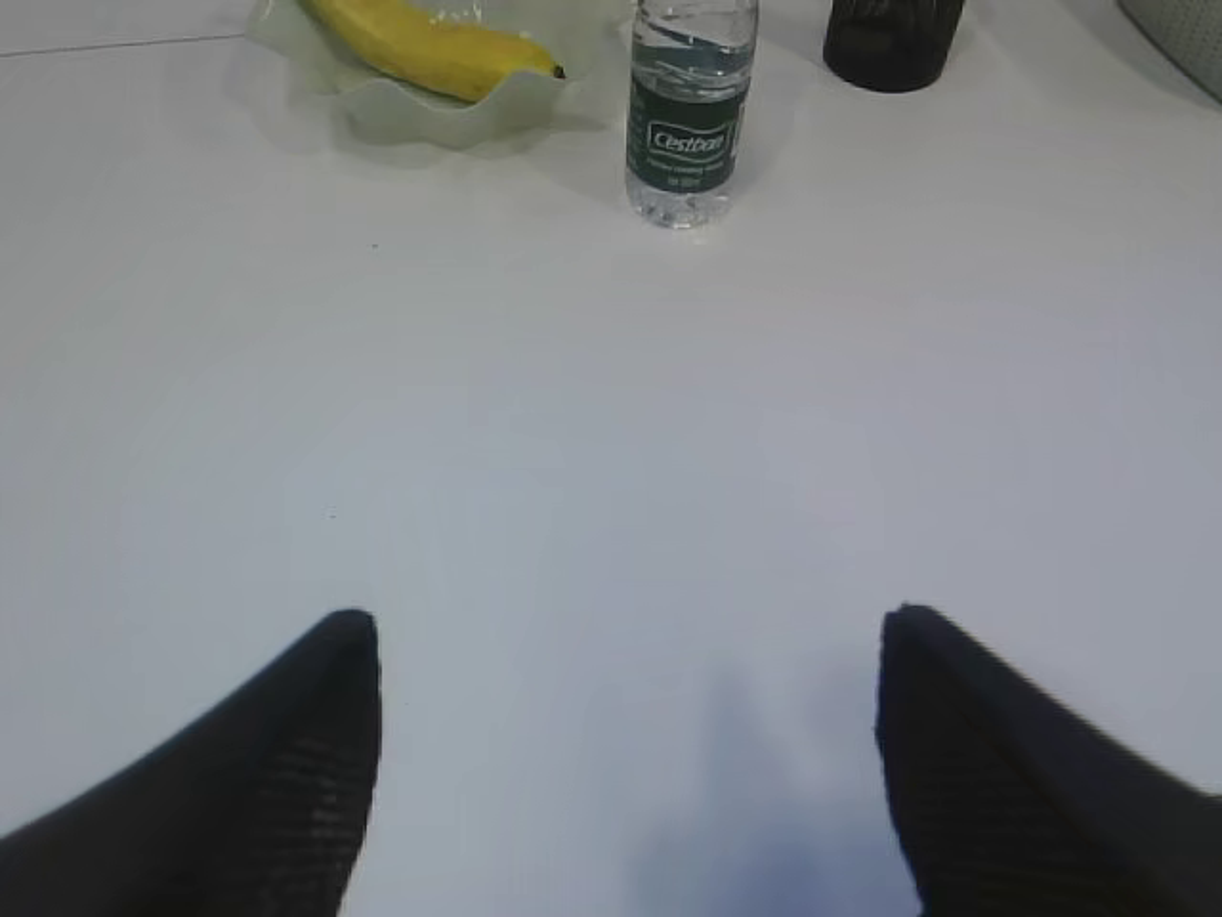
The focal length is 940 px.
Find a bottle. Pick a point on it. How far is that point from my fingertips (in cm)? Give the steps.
Where the fingertips would meet: pixel (628, 673), depth ≈ 12.0 cm
Bottle: pixel (694, 46), depth ≈ 43.6 cm
Ahead = object depth - fingertip depth = 43.6 - 12.0 = 31.6 cm
Right of the fingertips ≈ 3.6 cm
Down from the fingertips ≈ -20.7 cm
Straight-line distance = √(ahead² + right² + down²) = √(31.6² + 3.6² + (-20.7)²) = 37.9 cm
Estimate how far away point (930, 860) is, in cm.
10.3
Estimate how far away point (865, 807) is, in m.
0.323
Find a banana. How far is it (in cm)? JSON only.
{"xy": [451, 58], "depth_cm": 54.8}
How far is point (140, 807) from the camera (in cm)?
7.6
